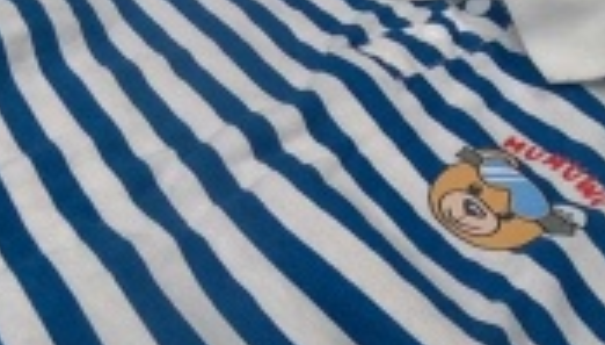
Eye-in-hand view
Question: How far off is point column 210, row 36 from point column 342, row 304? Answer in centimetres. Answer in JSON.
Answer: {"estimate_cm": 12.7}

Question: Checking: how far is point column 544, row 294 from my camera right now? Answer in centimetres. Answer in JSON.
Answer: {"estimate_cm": 17.6}

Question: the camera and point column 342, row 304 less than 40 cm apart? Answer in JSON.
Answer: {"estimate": true}

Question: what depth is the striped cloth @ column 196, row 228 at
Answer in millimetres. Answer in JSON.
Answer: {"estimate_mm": 191}

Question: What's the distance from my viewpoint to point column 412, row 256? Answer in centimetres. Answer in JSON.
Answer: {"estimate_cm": 18.6}

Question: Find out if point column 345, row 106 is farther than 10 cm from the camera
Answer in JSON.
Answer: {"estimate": true}

